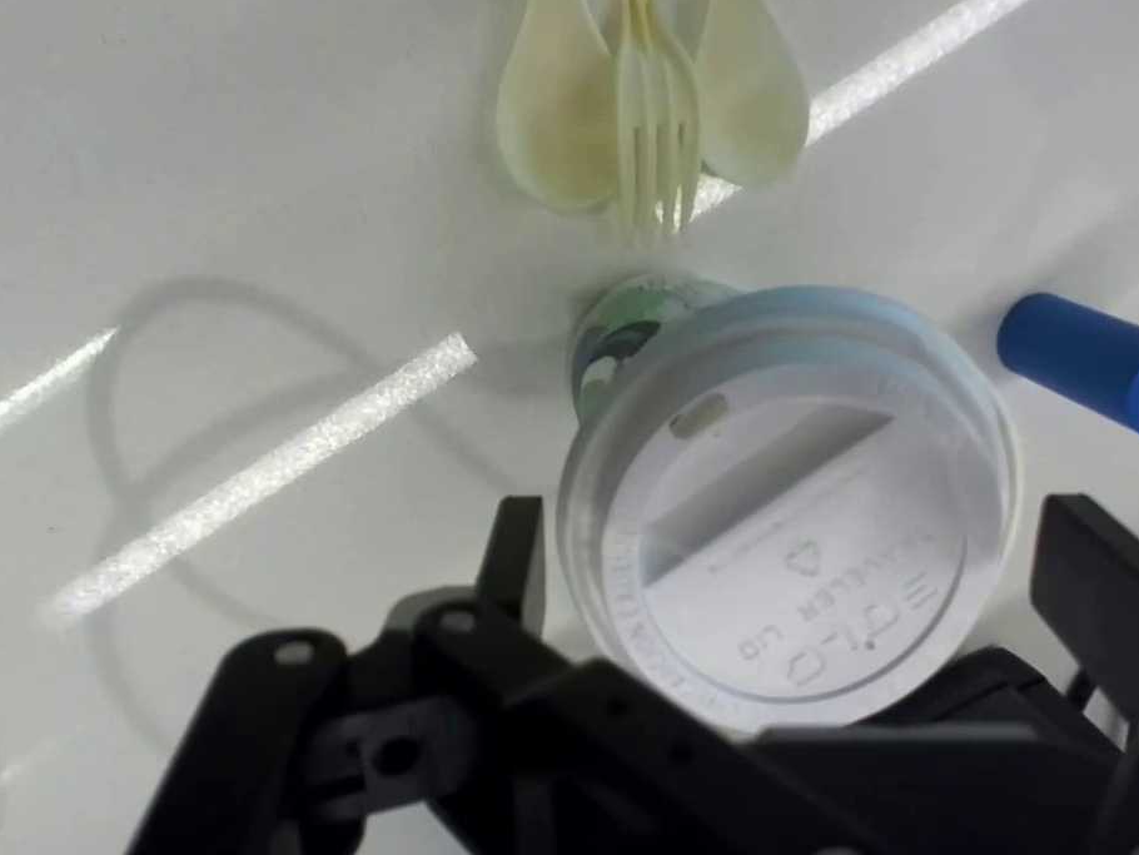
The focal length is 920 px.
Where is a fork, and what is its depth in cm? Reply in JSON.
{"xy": [658, 105], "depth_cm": 24.5}
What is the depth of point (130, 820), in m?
0.293
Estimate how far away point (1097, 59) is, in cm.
29.0
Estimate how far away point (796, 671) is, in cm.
18.0
